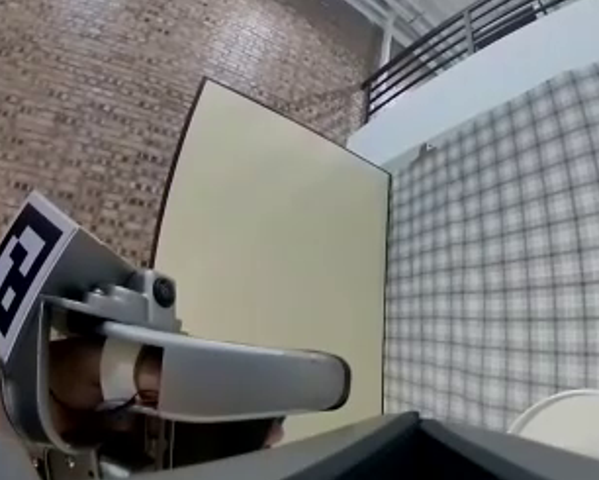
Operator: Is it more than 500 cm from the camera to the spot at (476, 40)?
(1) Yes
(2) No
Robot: (2) No
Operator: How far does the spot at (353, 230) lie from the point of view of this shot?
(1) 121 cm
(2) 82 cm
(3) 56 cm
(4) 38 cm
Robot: (1) 121 cm
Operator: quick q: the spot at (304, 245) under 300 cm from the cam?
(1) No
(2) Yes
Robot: (2) Yes
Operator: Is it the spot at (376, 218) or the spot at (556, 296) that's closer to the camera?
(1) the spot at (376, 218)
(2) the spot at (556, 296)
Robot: (2) the spot at (556, 296)
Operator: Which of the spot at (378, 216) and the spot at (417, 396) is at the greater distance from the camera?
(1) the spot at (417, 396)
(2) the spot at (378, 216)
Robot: (2) the spot at (378, 216)
